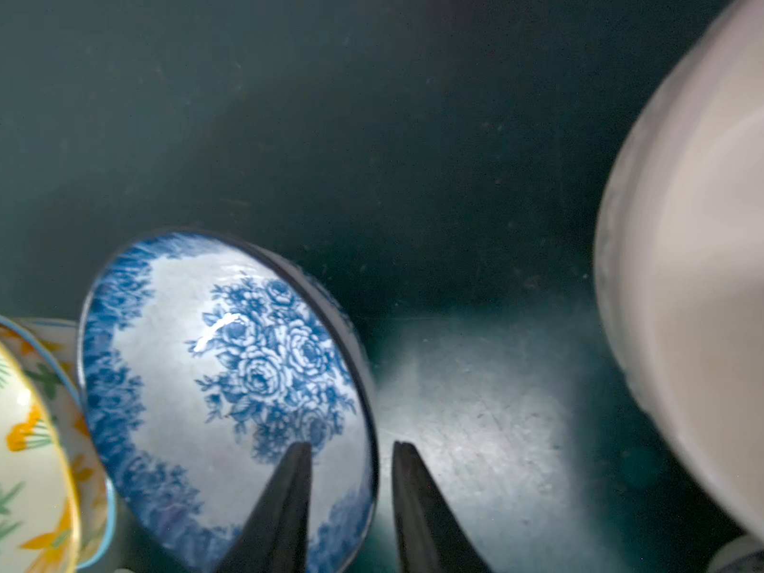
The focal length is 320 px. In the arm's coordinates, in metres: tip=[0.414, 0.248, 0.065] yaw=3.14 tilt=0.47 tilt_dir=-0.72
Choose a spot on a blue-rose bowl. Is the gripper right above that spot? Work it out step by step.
Blue-rose bowl: pixel (224, 366)
Going straight down, the gripper lands at: (358, 430)
Gap right in the picture ≈ -0.057 m
Gap up in the picture ≈ 0.012 m
Picture right, in the arm's axes = (cos(yaw), sin(yaw)) = (cos(3.14), sin(3.14)) = (-1.000, 0.002)
Picture up, in the arm's axes = (-sin(yaw), cos(yaw)) = (-0.002, -1.000)
Move = gap right · picture right + gap up · picture up = -0.057 · (-1.000, 0.002) + 0.012 · (-0.002, -1.000) = (0.057, -0.012) m
New position = tip + move = (0.414, 0.248) + (0.057, -0.012) = (0.471, 0.236) m
Distance to move = √(0.057² + (-0.012)²) = 0.058 m
Lined up (within 0.02 m)? 0.058 ≥ 0.02, so no
